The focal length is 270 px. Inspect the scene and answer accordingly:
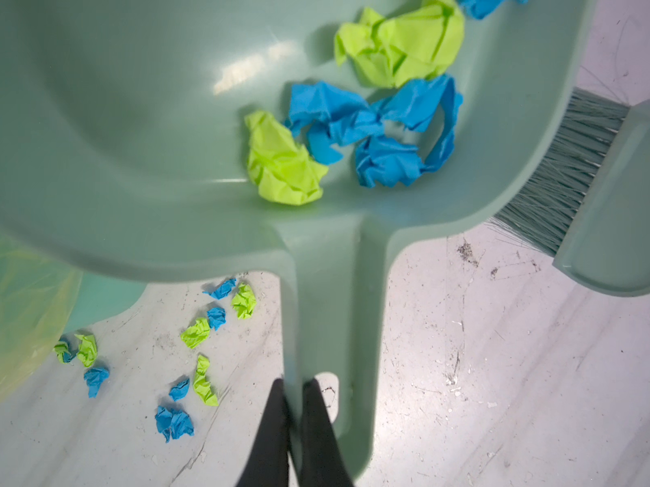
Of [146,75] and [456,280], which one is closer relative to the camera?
[146,75]

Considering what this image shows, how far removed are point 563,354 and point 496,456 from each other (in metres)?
0.122

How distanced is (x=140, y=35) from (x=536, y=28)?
0.105m

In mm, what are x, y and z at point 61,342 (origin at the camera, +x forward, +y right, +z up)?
(283, -299, -106)

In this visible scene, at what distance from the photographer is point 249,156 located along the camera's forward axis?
0.075 m

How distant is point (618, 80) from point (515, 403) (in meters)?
0.354

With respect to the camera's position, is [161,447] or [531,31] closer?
[531,31]

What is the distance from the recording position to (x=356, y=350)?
0.275 feet

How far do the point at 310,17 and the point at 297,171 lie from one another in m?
0.038

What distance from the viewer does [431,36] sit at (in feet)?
0.264

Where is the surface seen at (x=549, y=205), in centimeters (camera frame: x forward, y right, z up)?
(21.8, 16.3, 2.6)

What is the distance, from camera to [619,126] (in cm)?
17.0

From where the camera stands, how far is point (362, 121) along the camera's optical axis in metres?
0.081

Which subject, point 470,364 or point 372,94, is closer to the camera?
point 372,94

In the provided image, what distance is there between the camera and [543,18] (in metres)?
0.083

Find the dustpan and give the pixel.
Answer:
[103,126]

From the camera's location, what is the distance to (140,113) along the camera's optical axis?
0.207ft

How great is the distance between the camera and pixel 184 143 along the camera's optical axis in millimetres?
70
